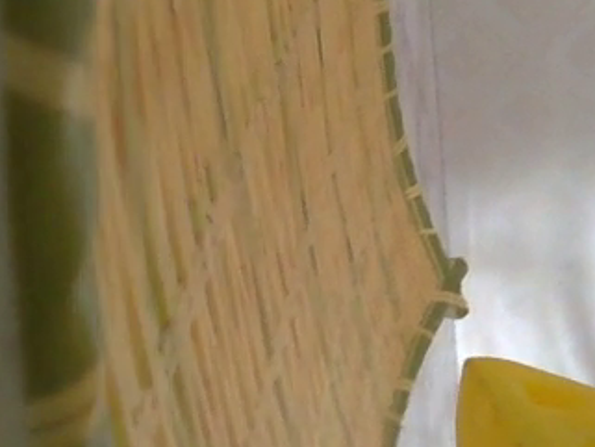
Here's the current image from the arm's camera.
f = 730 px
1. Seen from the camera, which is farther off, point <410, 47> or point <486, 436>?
point <410, 47>
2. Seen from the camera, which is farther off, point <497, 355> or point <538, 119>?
point <497, 355>
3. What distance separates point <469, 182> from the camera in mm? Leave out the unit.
432
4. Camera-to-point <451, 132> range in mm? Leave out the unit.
423
